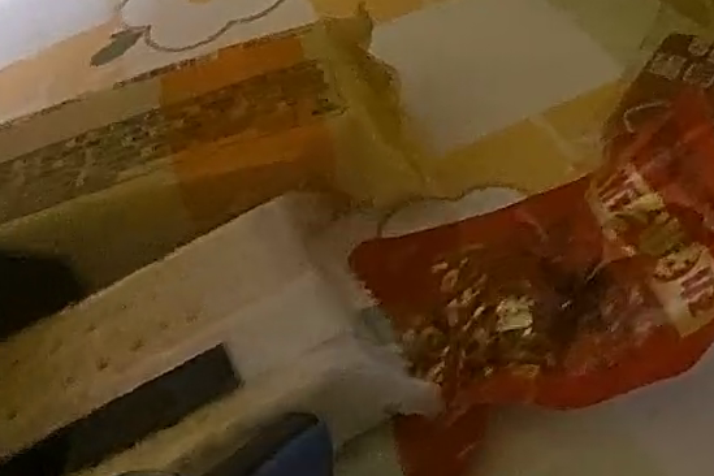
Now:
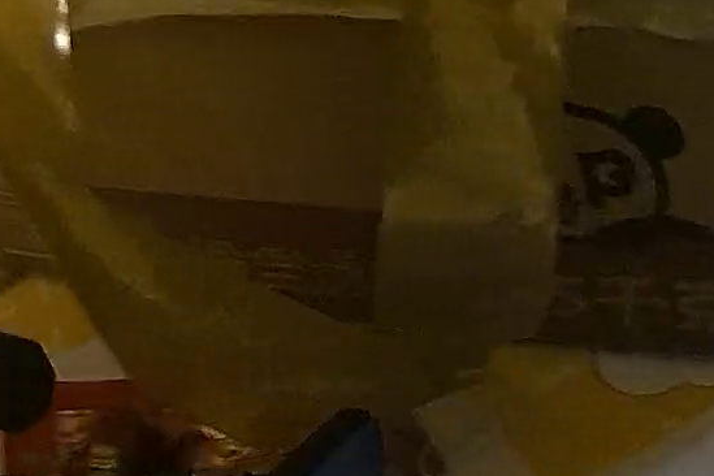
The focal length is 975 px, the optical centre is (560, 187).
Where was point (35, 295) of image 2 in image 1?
out of view
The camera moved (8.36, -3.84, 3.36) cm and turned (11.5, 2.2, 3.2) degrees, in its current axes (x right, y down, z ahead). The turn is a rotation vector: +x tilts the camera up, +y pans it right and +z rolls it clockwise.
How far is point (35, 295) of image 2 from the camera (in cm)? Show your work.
Match in image 1: out of view, so can't triangulate
Depth ≈ 24.5 cm
